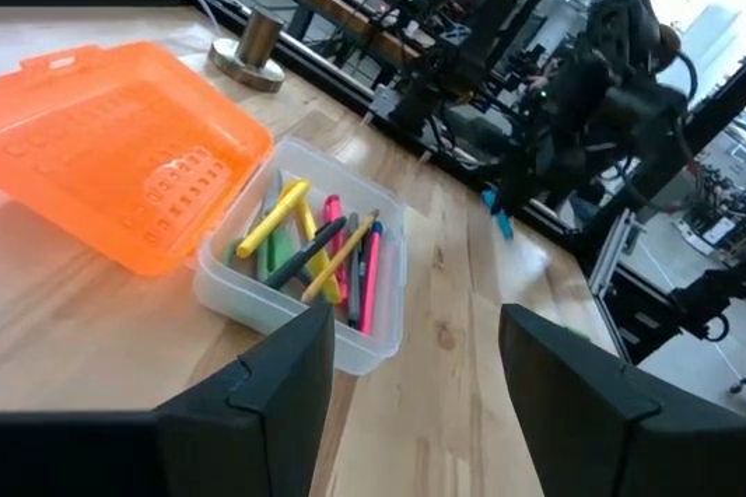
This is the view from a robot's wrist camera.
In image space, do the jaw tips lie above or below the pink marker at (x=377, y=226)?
The jaw tips appear below the pink marker at (x=377, y=226) in the picture.
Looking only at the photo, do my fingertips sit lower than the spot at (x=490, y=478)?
No.
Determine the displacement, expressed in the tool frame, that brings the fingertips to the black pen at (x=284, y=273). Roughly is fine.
The fingertips will meet the black pen at (x=284, y=273) after a gripper-frame move of 7 centimetres left, 6 centimetres down and 18 centimetres forward.
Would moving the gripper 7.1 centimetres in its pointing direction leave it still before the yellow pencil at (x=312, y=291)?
Yes.
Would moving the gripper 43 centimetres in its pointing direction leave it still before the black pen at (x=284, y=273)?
No.
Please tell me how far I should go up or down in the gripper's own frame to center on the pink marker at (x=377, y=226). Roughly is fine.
For the arm to point straight at the pink marker at (x=377, y=226), its up/down shift in gripper coordinates is 7 centimetres down.
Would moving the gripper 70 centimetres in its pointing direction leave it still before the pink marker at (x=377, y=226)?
No.
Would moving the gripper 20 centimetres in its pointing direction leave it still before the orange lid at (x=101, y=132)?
Yes.
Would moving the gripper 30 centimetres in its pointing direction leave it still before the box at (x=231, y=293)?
No.
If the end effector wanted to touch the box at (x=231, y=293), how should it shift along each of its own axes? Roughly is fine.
Measured from the fingertips in gripper coordinates, the box at (x=231, y=293) lies 9 centimetres left, 5 centimetres down and 13 centimetres forward.
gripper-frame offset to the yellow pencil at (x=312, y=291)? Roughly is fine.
The gripper should go 6 centimetres left, 7 centimetres down and 18 centimetres forward.
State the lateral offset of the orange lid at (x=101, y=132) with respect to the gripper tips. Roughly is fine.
Should be 21 centimetres left.
